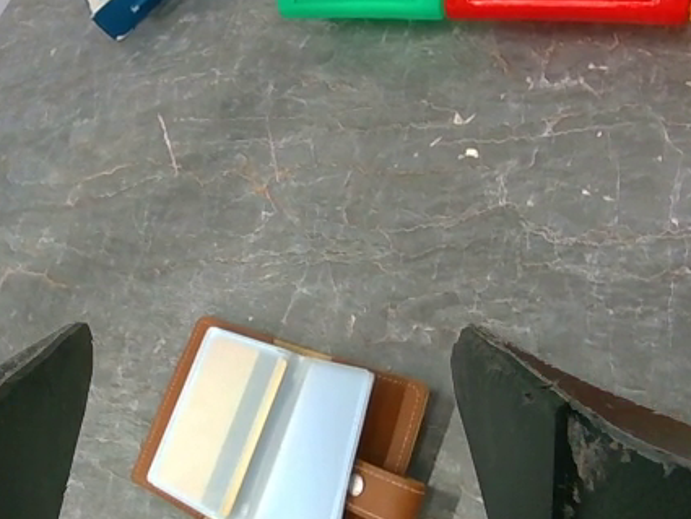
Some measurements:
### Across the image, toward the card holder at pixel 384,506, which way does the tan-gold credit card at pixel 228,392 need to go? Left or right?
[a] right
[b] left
a

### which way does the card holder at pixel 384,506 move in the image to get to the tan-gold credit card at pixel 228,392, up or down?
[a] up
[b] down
a

